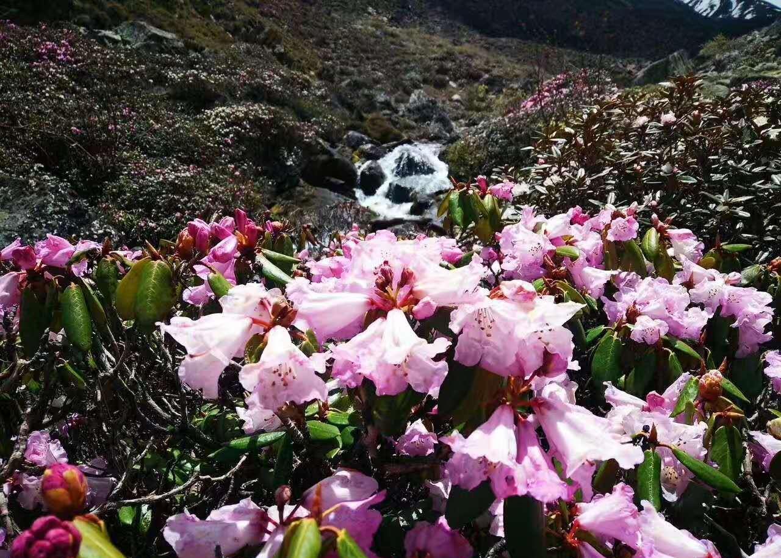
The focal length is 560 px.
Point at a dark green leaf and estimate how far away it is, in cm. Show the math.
Location: (707, 473)
Opposite edges: (672, 451), (737, 493)
Size in pixels = √((737 − 672)² + (493 − 451)²) = 77 px
True size ≈ 4.3 cm
Depth = focal length × true size ÷ size in pixels = 560 × 4.3 ÷ 77 = 31.3 cm
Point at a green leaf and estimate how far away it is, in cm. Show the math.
Location: (244, 446)
Opposite edges: (209, 459), (284, 433)
Size in pixels = √((284 − 209)² + (459 − 433)²) = 79 px
True size ≈ 4.8 cm
Depth = focal length × true size ÷ size in pixels = 560 × 4.8 ÷ 79 = 34.0 cm
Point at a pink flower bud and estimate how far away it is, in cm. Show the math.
Location: (64, 490)
Opposite edges: (57, 463), (70, 518)
Size in pixels = √((70 − 57)² + (518 − 463)²) = 57 px
True size ≈ 2.0 cm
Depth = focal length × true size ÷ size in pixels = 560 × 2.0 ÷ 57 = 19.6 cm
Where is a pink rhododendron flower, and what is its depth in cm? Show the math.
Location: (514, 331)
Opposite edges: (453, 331), (567, 329)
Size in pixels = √((567 − 453)² + (331 − 329)²) = 114 px
True size ≈ 5.1 cm
Depth = focal length × true size ÷ size in pixels = 560 × 5.1 ÷ 114 = 25.1 cm
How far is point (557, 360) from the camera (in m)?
0.252
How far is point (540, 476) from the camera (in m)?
0.237
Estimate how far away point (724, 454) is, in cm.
33.7
